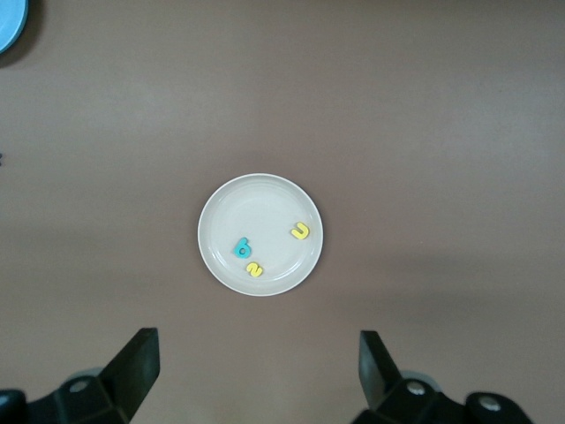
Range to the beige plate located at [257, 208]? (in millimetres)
554 mm
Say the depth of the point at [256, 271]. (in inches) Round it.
22 in
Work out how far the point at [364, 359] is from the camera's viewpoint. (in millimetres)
140 mm
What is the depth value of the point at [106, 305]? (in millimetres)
588 mm
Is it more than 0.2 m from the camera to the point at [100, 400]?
no
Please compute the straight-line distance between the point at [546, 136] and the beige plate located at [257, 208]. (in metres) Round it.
0.47 m
